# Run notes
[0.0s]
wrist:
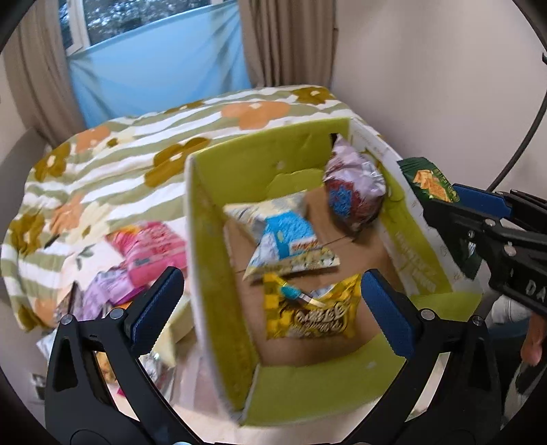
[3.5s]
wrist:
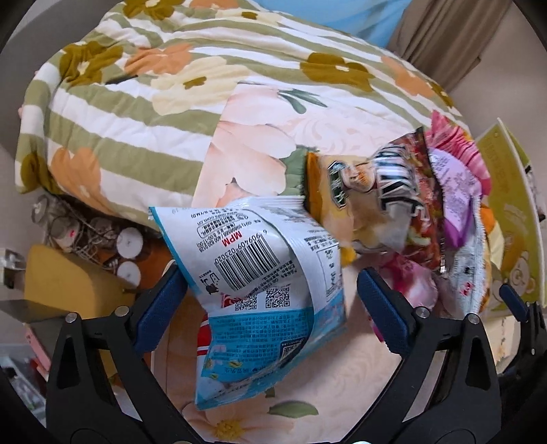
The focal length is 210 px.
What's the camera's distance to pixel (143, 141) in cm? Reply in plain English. In camera coordinates, pixel (143, 141) has a depth of 39.2 cm.
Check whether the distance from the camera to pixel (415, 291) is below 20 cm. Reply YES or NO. YES
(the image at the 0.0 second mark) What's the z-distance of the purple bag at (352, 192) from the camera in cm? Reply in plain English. The camera sees the purple bag at (352, 192) at a depth of 23.5 cm.
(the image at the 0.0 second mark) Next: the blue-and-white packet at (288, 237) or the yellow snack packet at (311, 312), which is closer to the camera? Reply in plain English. The blue-and-white packet at (288, 237) and the yellow snack packet at (311, 312) differ in depth, and the closer of them is the yellow snack packet.
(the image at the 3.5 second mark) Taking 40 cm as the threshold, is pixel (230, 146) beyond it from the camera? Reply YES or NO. NO
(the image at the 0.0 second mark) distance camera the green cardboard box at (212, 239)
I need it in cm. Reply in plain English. The camera sees the green cardboard box at (212, 239) at a depth of 24.3 cm.
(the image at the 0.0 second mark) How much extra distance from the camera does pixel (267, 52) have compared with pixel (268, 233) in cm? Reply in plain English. The camera's distance to pixel (267, 52) is greater than its distance to pixel (268, 233) by 75.0 cm.
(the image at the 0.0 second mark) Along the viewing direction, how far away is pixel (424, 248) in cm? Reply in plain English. The distance from the camera to pixel (424, 248) is 20.4 cm.
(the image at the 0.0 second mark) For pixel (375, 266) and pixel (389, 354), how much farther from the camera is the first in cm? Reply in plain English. With pixel (389, 354) set to zero depth, pixel (375, 266) sits at 12.6 cm.
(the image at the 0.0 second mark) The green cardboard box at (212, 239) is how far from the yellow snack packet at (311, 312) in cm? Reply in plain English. The straight-line distance between the yellow snack packet at (311, 312) and the green cardboard box at (212, 239) is 14.0 cm.
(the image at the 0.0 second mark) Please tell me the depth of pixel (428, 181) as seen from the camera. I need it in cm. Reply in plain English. Pixel (428, 181) has a depth from the camera of 11.5 cm.
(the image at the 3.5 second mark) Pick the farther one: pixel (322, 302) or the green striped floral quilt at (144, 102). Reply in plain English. Comparing pixel (322, 302) with the green striped floral quilt at (144, 102), the object at greater depth is the green striped floral quilt at (144, 102).
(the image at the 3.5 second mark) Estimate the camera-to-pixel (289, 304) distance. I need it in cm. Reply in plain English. The camera is separated from pixel (289, 304) by 8.9 cm.
